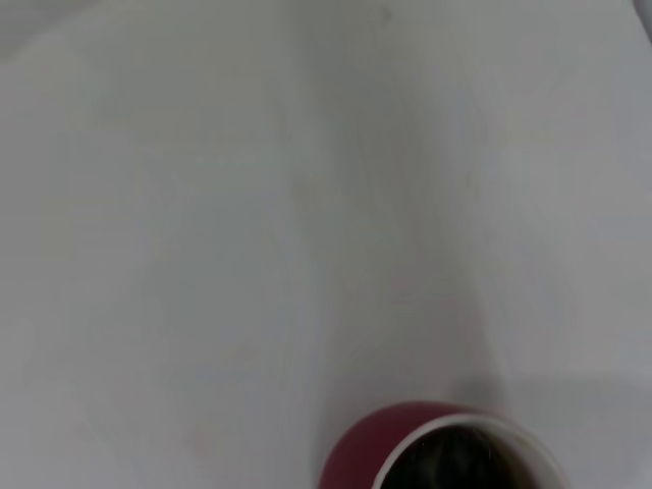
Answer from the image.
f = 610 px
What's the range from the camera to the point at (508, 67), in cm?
37.6
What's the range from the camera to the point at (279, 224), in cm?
32.2
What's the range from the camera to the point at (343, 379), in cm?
30.6
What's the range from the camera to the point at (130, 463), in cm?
27.8
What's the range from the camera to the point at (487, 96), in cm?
36.8
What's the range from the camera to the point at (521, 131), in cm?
36.5
